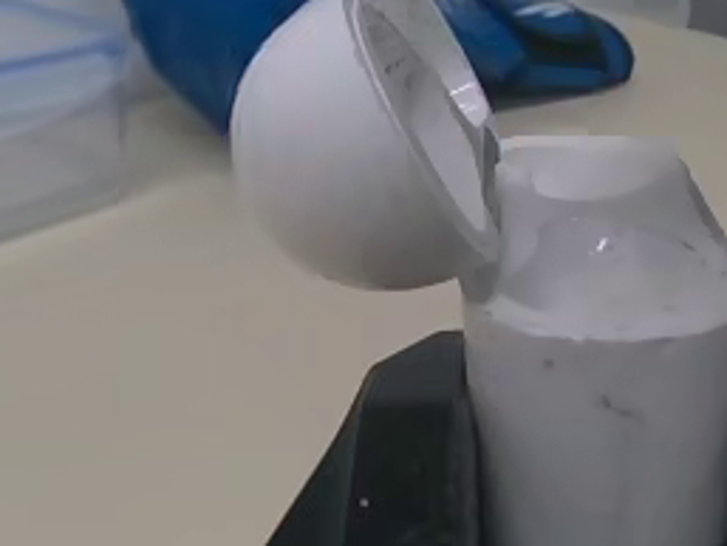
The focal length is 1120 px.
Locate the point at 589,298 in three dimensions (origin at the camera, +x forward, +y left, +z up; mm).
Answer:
(72, -15, -2)

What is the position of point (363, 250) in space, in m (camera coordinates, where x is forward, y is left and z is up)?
(0.071, 0.000, 0.001)

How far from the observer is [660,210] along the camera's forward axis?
2.99 inches

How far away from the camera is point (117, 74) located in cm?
49.6

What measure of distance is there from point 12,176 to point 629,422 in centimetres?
43.8

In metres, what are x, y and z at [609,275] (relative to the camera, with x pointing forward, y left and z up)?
(0.073, -0.016, 0.000)

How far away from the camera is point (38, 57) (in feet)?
1.530

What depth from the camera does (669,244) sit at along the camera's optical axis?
0.074m

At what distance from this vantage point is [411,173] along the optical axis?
68 millimetres

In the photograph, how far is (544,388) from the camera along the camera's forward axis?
7.2cm

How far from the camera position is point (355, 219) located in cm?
6.9

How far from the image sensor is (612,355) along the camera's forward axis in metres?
0.070

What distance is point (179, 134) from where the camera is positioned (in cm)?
60.0

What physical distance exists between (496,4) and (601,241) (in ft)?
1.883
